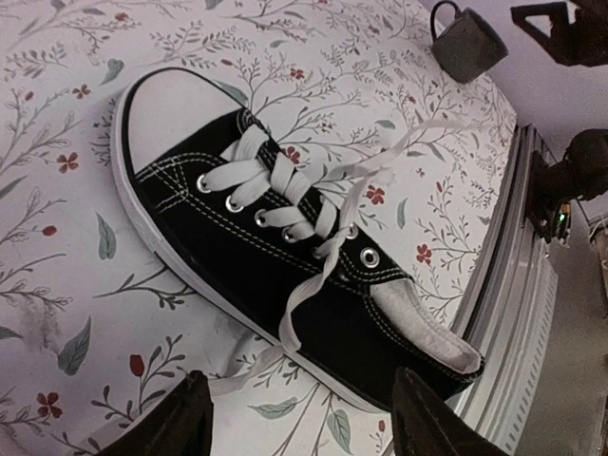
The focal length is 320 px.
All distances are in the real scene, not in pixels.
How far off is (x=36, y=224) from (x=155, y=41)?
0.161 m

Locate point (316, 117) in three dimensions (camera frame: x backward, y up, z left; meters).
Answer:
(-0.248, 0.084, -0.012)

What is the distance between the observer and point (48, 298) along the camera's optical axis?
0.415 ft

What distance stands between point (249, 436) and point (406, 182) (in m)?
0.227

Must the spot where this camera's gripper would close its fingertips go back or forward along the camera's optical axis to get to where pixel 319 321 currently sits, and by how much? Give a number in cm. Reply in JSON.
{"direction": "forward", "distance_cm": 6.5}

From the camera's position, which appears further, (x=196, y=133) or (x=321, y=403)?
(x=321, y=403)

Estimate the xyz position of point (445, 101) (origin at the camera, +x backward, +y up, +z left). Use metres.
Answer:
(-0.366, 0.156, -0.183)

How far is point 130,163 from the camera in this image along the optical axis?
14.0cm

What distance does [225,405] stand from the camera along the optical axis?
14.9cm

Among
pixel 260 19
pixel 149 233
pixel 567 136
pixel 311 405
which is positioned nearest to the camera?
pixel 149 233

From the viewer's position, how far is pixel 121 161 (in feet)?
0.459

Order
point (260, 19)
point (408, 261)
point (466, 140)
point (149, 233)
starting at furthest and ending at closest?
point (466, 140) → point (260, 19) → point (408, 261) → point (149, 233)

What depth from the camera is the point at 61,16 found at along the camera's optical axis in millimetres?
174

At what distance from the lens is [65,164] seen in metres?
0.151

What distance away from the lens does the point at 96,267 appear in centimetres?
14.4

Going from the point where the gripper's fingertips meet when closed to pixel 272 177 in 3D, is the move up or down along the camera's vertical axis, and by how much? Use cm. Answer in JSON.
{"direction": "up", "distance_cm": 7.4}

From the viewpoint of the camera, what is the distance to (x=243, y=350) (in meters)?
0.165

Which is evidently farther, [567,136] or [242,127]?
[567,136]

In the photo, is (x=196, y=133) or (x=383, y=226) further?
(x=383, y=226)

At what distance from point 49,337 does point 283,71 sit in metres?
0.251

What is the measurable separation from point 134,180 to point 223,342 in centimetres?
9.4

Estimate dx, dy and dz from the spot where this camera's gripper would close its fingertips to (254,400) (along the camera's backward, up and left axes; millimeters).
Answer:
(-63, -44, 26)

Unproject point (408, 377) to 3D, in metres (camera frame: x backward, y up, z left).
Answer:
(-0.084, -0.045, -0.031)

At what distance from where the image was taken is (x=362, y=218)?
232mm

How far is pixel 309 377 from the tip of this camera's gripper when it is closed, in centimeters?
9.0

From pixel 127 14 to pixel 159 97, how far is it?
0.459ft
